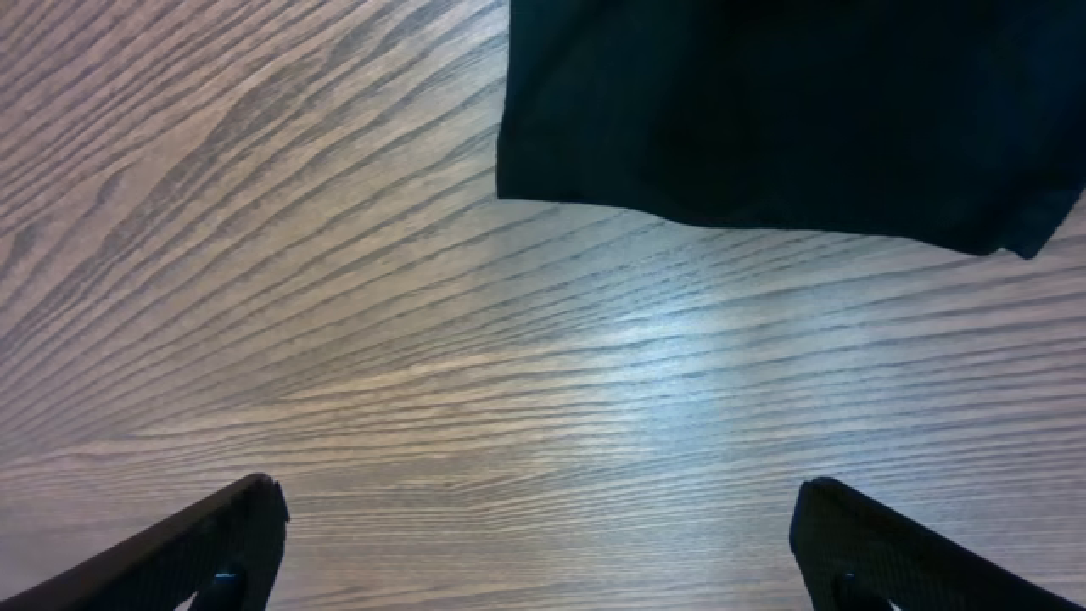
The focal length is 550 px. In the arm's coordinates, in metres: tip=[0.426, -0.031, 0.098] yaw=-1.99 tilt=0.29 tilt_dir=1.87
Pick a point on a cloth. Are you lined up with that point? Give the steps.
Cloth: pixel (876, 117)
Going straight down, the gripper lands at: (610, 230)
Gap right in the picture ≈ 0.063 m
Gap up in the picture ≈ 0.042 m
Picture right, in the arm's axes = (cos(yaw), sin(yaw)) = (cos(-1.99), sin(-1.99)) = (-0.407, -0.913)
Picture up, in the arm's axes = (-sin(yaw), cos(yaw)) = (0.913, -0.407)
Move = gap right × picture right + gap up × picture up = 0.063 × (-0.407, -0.913) + 0.042 × (0.913, -0.407) = (0.013, -0.075) m
Goal = tip + move = (0.426, -0.031) + (0.013, -0.075) = (0.439, -0.106) m
Distance to move = √(0.013² + (-0.075)²) = 0.076 m
Lined up (within 0.02 m)? 0.076 ≥ 0.02, so no
